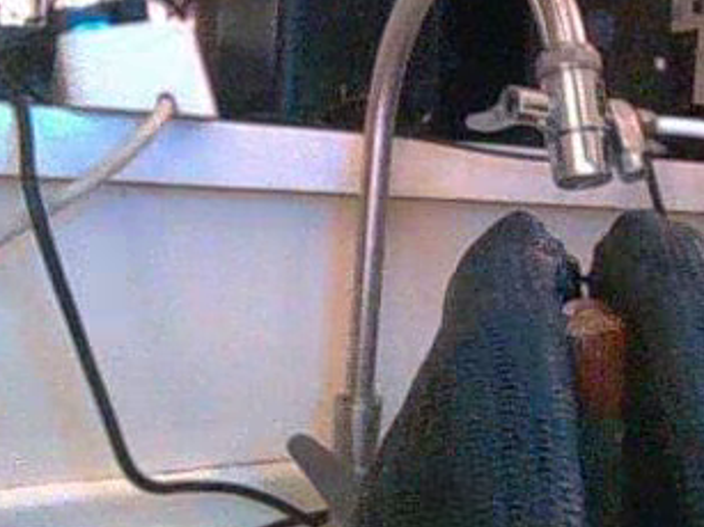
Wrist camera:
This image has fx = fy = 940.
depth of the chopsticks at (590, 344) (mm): 79
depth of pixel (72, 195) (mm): 460
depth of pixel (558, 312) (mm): 79
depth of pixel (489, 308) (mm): 77
